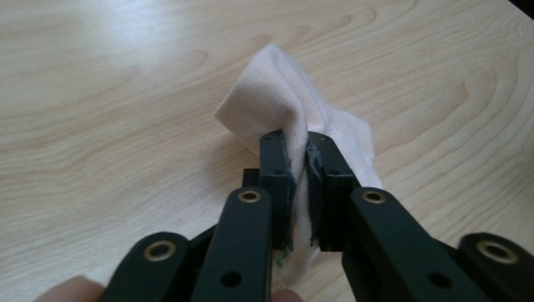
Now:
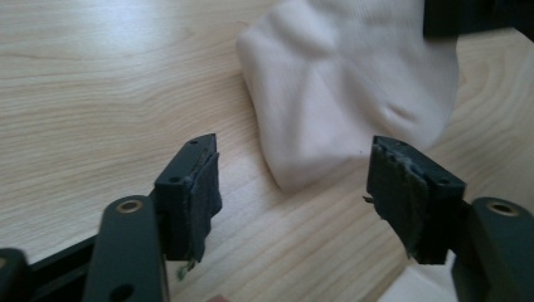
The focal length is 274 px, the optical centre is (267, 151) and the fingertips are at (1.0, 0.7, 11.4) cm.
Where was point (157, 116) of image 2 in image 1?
[85, 182]
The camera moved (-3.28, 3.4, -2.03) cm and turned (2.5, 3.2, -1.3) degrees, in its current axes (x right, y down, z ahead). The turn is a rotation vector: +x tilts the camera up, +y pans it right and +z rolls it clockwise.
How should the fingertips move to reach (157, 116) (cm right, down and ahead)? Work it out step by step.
Same point in image 1: (85, 182)
Lens distortion: small
Without the rotation = (85, 182) rotated by (-2.5, -3.2, 1.3) degrees = (60, 191)
Disparity in x = 60 - 157 = -97 px
Pixels from centre = 60 - 267 = -207 px
Depth = (focal length * move right - pixels from centre * move ahead) / disparity = (274 * (-3.28) - (-207) * (-2.03)) / (-97) = (-898.72 - 420.21) / (-97) = -1318.93 / (-97) = 13.6 cm
Right of the camera = (x - centre x) * depth / focal length = (157 - 267) * 13.6 / 274 = -5.5 cm
Down from the camera = (y - centre y) * depth / focal length = (116 - 151) * 13.6 / 274 = -1.7 cm
From the fingertips = (right, down, depth) - fingertips = (-5.5, -1.7, 13.6) - (1.0, 0.7, 11.4) = (-6.5, -2.4, 2.2) cm
Between the fingers? no
